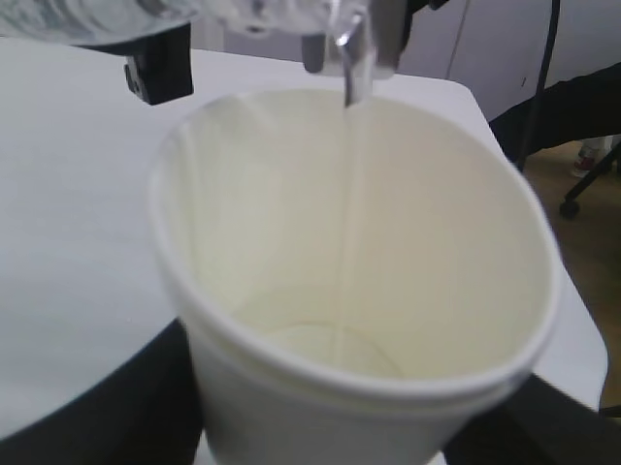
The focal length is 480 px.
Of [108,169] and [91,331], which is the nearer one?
[91,331]

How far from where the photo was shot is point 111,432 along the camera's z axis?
61 millimetres

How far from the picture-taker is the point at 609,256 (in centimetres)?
155.6

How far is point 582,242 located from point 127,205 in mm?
1650

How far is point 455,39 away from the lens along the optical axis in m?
1.588

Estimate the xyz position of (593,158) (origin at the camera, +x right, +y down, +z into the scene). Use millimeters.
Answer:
(1148, -237, 1957)

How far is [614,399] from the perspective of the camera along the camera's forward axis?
1.117 meters

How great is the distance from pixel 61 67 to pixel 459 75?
56.89 inches

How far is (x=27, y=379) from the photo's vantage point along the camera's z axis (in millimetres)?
211

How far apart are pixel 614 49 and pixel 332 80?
4.921 feet

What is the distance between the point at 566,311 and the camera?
28.1 centimetres

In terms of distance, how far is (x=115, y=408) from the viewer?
65mm

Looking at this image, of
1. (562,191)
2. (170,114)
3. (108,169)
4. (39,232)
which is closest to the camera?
(39,232)

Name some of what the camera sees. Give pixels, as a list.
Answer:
- water (350, 184)

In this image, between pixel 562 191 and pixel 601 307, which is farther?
pixel 562 191

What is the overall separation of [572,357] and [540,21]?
5.350 ft

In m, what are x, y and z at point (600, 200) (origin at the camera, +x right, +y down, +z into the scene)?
(1.103, -0.064, 1.836)

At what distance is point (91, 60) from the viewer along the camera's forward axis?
1.743ft
